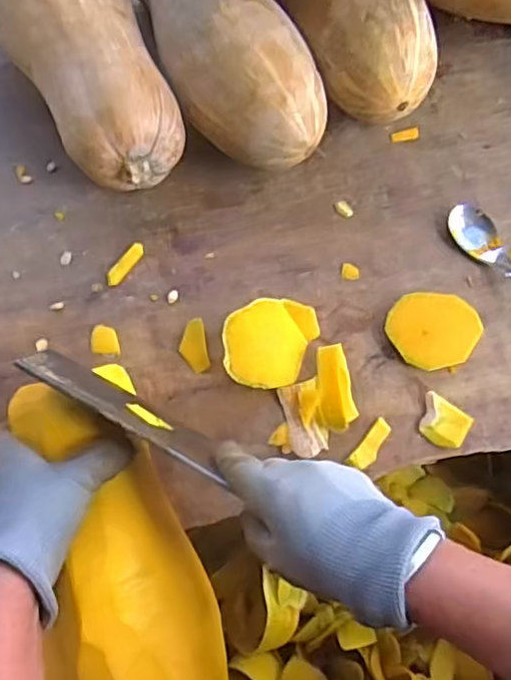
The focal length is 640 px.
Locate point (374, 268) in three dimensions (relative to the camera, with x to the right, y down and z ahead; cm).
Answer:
(10.8, -6.4, 58.6)

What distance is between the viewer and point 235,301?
0.569 m

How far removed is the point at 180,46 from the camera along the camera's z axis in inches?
23.08

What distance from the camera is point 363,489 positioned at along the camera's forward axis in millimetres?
373

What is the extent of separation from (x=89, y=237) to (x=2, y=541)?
0.326 meters

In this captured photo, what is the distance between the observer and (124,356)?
0.553 metres

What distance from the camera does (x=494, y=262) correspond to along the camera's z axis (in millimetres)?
577

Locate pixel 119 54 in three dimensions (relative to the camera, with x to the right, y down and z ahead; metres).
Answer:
(-0.118, -0.246, 0.568)

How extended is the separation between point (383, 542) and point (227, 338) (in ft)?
0.787

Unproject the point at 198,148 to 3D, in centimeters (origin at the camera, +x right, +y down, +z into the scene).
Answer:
(-5.8, -19.3, 65.8)

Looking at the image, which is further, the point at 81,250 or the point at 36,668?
the point at 81,250

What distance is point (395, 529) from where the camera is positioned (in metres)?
0.337

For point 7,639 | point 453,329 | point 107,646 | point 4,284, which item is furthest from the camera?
point 4,284

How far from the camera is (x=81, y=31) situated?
1.883 feet

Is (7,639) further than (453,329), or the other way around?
(453,329)

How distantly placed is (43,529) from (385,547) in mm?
200

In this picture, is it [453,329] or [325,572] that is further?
[453,329]

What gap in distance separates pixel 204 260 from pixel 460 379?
0.817 feet

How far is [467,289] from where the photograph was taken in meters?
0.568

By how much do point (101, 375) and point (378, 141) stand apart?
373 millimetres

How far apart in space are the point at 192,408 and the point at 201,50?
0.311m

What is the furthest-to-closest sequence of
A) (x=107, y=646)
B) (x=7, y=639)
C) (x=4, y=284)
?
1. (x=4, y=284)
2. (x=107, y=646)
3. (x=7, y=639)

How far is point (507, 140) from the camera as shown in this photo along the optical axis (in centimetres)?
64.4
